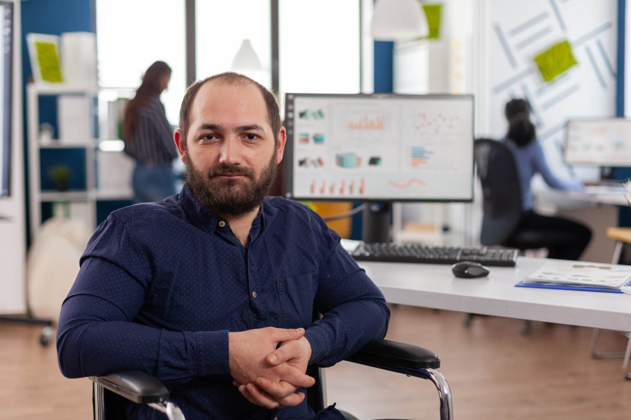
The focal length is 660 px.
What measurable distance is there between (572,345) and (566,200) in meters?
1.32

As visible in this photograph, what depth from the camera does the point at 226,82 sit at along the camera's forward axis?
4.43 feet

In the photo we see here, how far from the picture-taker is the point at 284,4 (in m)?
5.81

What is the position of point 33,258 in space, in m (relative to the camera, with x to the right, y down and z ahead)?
(-1.76, 0.30, 4.10)

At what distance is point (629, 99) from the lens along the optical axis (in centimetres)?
506

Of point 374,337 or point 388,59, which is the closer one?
point 374,337

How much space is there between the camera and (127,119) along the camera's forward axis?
410 cm

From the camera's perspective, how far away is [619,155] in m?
4.67

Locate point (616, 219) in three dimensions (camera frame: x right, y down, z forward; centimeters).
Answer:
(201, 6, 438)

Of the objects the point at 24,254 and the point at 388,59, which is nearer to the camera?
the point at 24,254

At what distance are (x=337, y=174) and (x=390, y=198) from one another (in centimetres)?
19

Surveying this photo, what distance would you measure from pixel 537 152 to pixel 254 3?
2.89 metres

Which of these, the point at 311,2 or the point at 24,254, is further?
the point at 311,2

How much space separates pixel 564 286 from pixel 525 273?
207 mm

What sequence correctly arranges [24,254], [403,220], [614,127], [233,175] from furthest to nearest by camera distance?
[403,220], [614,127], [24,254], [233,175]

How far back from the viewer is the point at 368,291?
147 centimetres

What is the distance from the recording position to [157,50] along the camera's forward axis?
5480mm

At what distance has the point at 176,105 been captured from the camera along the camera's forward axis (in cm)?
539

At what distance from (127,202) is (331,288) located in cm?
408

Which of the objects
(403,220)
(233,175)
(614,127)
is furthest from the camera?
(403,220)

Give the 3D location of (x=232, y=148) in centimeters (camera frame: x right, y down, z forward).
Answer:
(-17, -12, 132)

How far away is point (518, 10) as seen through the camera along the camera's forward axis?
4.95 metres

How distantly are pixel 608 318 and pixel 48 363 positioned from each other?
275cm
